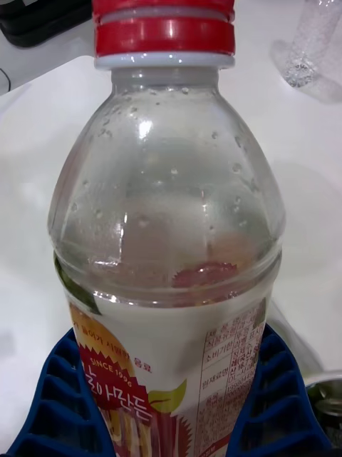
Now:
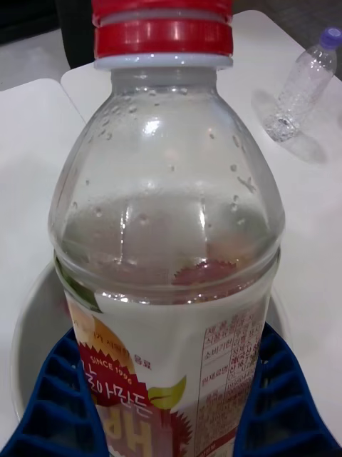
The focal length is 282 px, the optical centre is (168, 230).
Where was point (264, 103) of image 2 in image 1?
[283, 52]
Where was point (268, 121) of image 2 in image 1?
[286, 68]
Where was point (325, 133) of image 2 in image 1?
out of view
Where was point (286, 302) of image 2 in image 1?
[300, 229]
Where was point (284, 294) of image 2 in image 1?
[299, 222]
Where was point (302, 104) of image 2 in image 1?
[315, 44]
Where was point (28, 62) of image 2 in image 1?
[68, 52]
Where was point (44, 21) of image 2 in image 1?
[80, 10]
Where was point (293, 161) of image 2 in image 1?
[312, 104]
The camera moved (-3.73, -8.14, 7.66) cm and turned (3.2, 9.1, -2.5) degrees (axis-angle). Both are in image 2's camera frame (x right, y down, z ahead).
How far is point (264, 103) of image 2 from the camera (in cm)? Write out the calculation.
Match in image 1: (283, 52)
Lens distortion: too large to triangulate
Estimated depth ≈ 62.8 cm
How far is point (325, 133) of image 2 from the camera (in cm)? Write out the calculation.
Match in image 1: out of view, so can't triangulate
Estimated depth ≈ 60.4 cm
